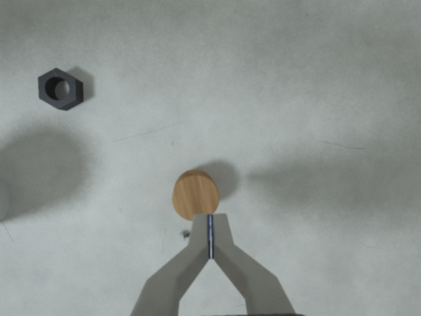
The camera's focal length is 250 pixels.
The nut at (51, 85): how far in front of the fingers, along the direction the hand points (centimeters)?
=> 7.2 cm
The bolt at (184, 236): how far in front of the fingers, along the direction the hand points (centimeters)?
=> 4.3 cm
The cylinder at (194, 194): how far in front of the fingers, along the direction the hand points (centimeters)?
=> 3.3 cm
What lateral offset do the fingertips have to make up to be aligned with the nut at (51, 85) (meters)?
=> 0.118 m left
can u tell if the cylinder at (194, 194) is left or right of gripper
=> Left
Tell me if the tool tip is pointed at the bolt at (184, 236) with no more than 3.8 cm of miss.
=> No
